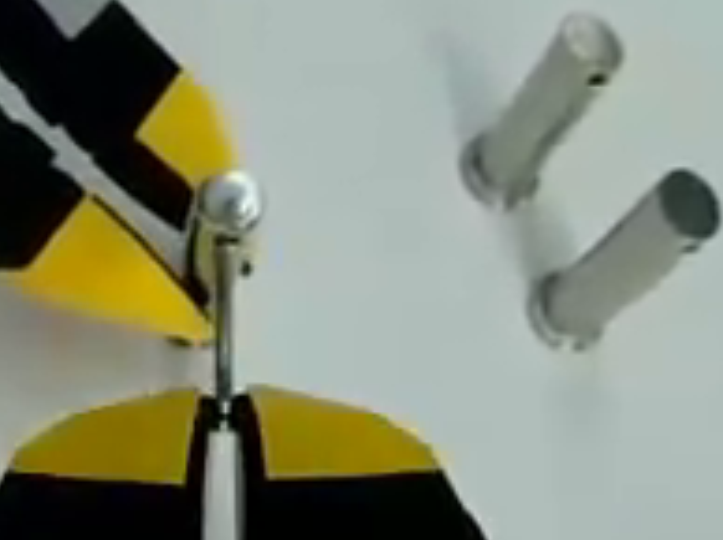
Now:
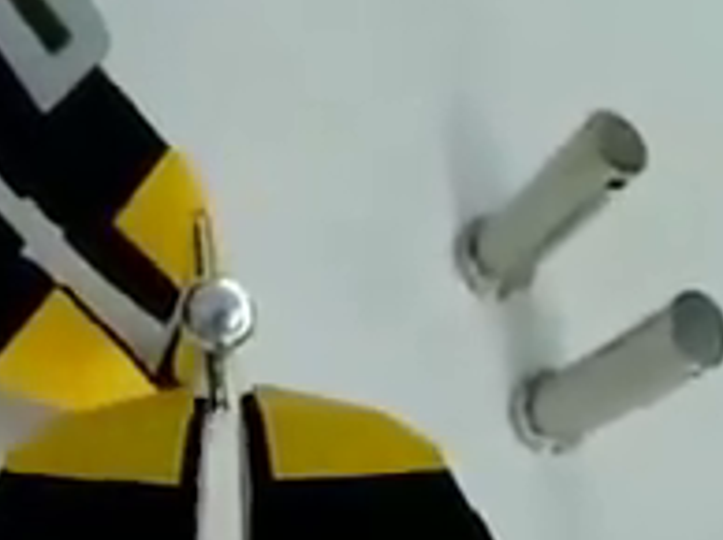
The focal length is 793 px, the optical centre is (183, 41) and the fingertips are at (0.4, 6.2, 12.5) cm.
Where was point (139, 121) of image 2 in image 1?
[154, 46]
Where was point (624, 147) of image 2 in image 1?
[599, 45]
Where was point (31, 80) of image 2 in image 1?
[56, 11]
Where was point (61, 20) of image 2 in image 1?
out of view
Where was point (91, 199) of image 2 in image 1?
[114, 117]
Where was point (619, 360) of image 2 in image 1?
[622, 246]
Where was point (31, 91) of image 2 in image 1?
[57, 21]
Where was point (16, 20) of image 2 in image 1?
out of view
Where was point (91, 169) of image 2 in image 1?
[112, 90]
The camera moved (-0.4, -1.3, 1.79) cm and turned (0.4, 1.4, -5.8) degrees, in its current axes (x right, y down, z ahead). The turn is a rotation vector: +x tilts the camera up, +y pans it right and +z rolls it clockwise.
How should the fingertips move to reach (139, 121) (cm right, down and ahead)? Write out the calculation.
Match in image 1: (154, 46)
Lens distortion: small
With the camera's turn undone = (154, 46) rotated by (-0.4, -1.4, 5.8) degrees = (134, 48)
Parallax in y = 48 - 121 = -73 px
Pixels from centre = 48 - 41 = 7 px
Depth = (focal length * move down - pixels from centre * move ahead) / parallax = (793 * (-1.3) - 7 * 1.79) / (-73) = (-1030.9 - 12.53) / (-73) = -1043.43 / (-73) = 14.3 cm
Right of the camera = (x - centre x) * depth / focal length = (139 - 183) * 14.3 / 793 = -0.8 cm
Down from the camera = (y - centre y) * depth / focal length = (121 - 41) * 14.3 / 793 = 1.4 cm
From the fingertips = (right, down, depth) - fingertips = (-0.8, 1.4, 14.3) - (0.4, 6.2, 12.5) = (-1.2, -4.8, 1.8) cm
Between the fingers? no
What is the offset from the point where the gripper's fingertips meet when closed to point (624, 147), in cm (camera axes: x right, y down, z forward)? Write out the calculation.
Match in image 1: (599, 45)
Lens distortion: too large to triangulate
Estimated depth ~ 16.4 cm
Right of the camera ~ 10.3 cm
Down from the camera ~ 2.5 cm
From the fingertips = (right, down, depth) - fingertips = (10.3, 2.5, 16.4) - (0.4, 6.2, 12.5) = (9.9, -3.7, 3.9) cm
Between the fingers? no
